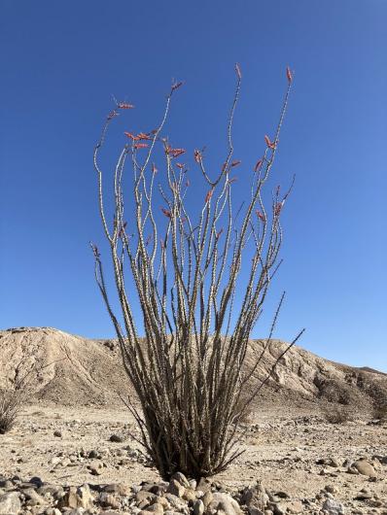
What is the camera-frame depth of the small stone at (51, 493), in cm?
364.6
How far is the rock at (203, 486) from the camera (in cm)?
403.1
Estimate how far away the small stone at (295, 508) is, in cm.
369.3
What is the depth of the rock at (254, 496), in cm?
362.7
